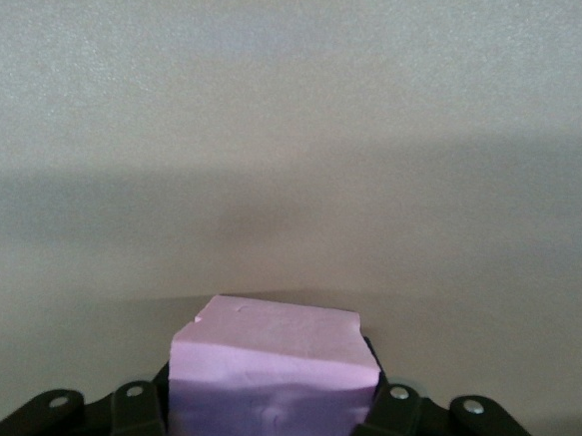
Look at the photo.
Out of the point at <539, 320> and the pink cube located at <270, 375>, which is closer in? The pink cube located at <270, 375>.
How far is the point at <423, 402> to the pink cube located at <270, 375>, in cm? About 4.5 cm.
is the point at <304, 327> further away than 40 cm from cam No.
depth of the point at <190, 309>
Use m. About 0.172 m.
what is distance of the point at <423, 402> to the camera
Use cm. About 11.0 cm.
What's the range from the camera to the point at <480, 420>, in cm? About 9.8 cm.
